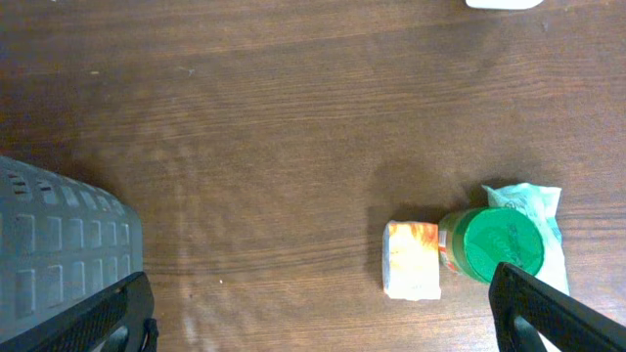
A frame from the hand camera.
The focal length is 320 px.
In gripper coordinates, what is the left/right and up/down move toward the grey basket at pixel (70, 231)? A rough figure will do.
It's 7 in left and 3 in down in the gripper's frame.
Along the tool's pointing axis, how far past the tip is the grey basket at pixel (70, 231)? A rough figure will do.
Around 5 in forward.
